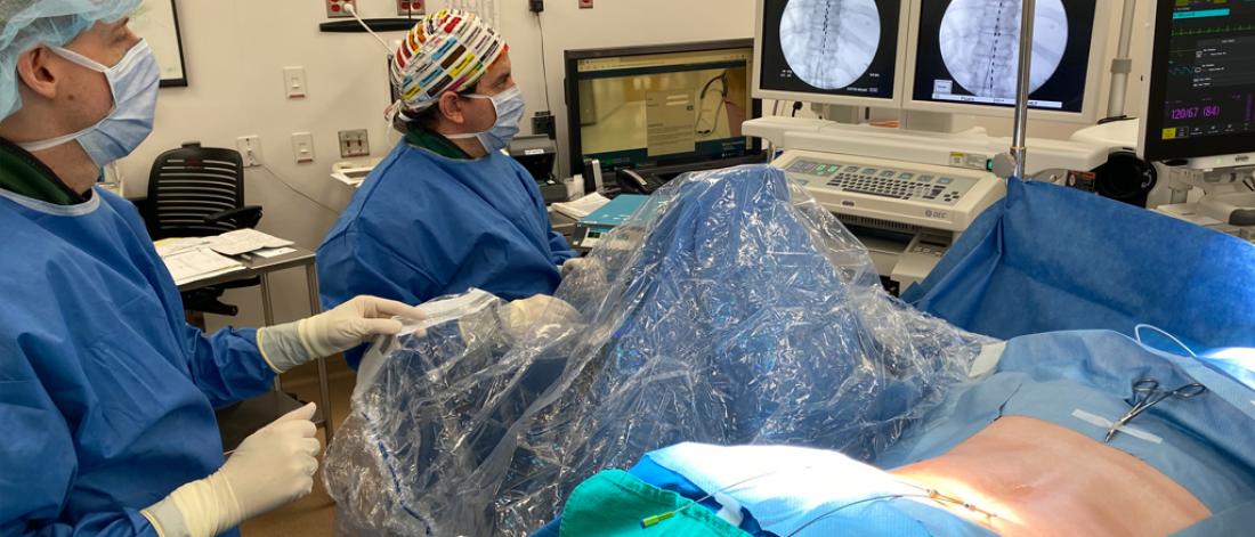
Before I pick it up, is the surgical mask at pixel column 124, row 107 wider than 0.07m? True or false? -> true
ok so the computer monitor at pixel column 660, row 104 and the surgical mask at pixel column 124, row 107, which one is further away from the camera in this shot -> the computer monitor
